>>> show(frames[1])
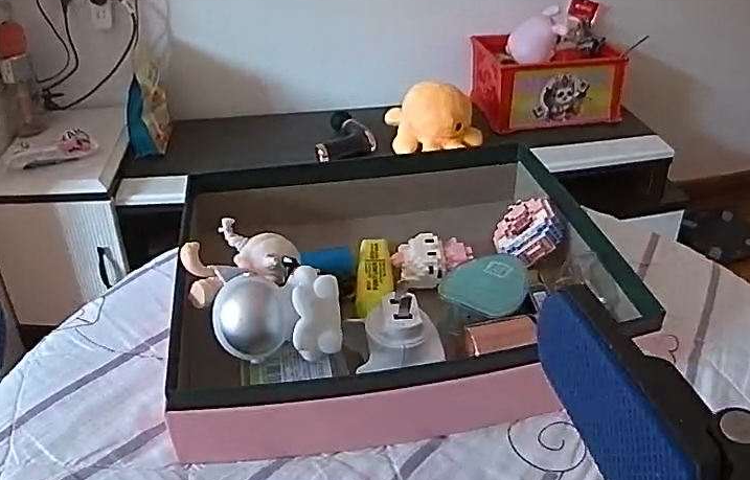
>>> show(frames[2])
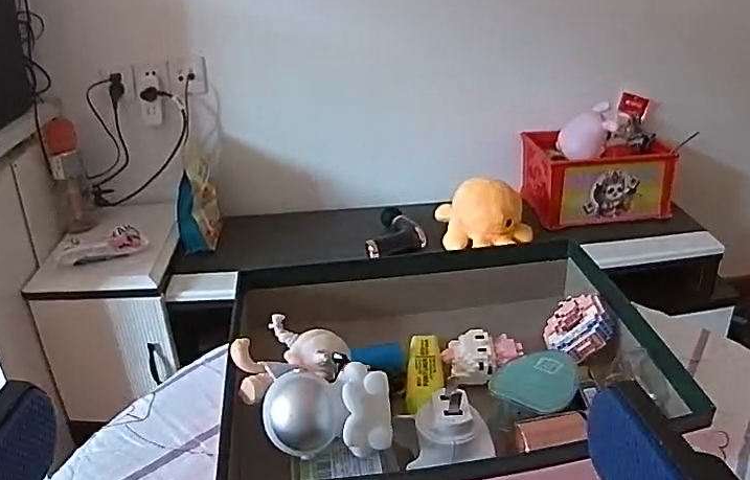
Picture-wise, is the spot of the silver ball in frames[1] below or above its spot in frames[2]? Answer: above
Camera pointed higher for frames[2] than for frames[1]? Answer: yes
